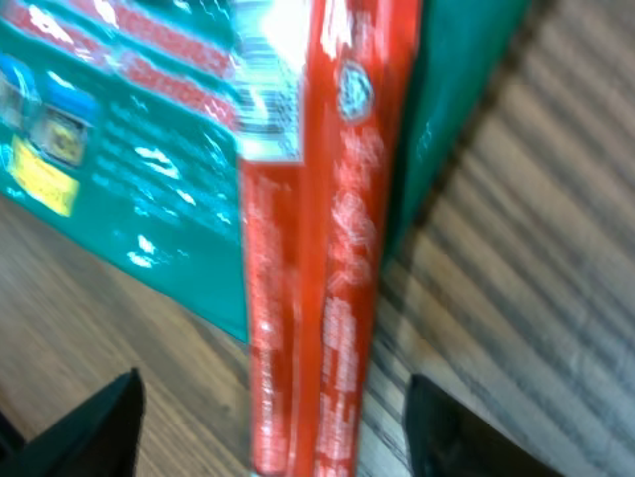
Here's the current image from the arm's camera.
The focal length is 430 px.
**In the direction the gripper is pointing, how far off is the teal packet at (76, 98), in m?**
0.040 m or so.

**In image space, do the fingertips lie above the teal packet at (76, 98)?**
No.

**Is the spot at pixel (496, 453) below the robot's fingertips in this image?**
Yes.

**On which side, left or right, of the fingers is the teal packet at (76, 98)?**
I'd say left.

